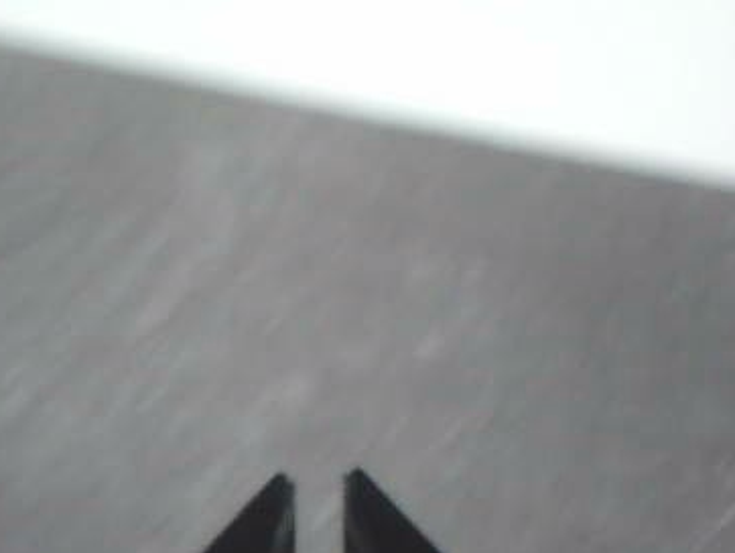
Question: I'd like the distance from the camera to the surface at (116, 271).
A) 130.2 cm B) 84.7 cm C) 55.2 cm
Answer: C

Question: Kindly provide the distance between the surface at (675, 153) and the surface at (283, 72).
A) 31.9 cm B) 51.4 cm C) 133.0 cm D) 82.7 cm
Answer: A

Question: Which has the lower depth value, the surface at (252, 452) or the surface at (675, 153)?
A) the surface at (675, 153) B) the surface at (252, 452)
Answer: B

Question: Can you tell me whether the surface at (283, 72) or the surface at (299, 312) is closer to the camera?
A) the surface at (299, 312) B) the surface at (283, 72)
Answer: A

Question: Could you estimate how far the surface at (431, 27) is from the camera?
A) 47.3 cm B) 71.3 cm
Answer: B

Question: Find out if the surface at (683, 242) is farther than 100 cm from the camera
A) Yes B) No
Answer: B

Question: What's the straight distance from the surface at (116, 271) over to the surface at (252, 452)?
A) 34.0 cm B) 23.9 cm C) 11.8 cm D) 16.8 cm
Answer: D

